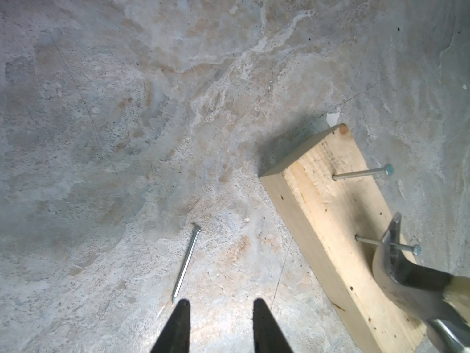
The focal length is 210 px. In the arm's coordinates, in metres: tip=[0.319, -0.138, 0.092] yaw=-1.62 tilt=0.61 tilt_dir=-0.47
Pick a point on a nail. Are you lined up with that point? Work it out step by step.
Nail: pixel (367, 240)
Spot straight below the gripper: (193, 260)
Error right in the image ≈ 0.137 m
Error up in the image ≈ 0.016 m
Image right, in the arm's axes = (cos(yaw), sin(yaw)) = (cos(-1.62), sin(-1.62)) = (-0.049, -0.999)
Image up, in the arm's axes = (-sin(yaw), cos(yaw)) = (0.999, -0.049)
Move = error right · image right + error up · image up = 0.137 · (-0.049, -0.999) + 0.016 · (0.999, -0.049) = (0.009, -0.138) m
Goal = tip + move = (0.319, -0.138) + (0.009, -0.138) = (0.328, -0.276) m
Distance to move = √(0.009² + (-0.138)²) = 0.138 m
Lined up (within 0.02 m)? 0.138 ≥ 0.02, so no
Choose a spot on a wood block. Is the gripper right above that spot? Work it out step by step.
Wood block: pixel (322, 218)
Spot straight below the gripper: (193, 260)
Error right in the image ≈ 0.098 m
Error up in the image ≈ 0.034 m
Image right, in the arm's axes = (cos(yaw), sin(yaw)) = (cos(-1.62), sin(-1.62)) = (-0.049, -0.999)
Image up, in the arm's axes = (-sin(yaw), cos(yaw)) = (0.999, -0.049)
Move = error right · image right + error up · image up = 0.098 · (-0.049, -0.999) + 0.034 · (0.999, -0.049) = (0.029, -0.100) m
Goal = tip + move = (0.319, -0.138) + (0.029, -0.100) = (0.348, -0.238) m
Distance to move = √(0.029² + (-0.100)²) = 0.104 m
Lined up (within 0.02 m)? 0.104 ≥ 0.02, so no
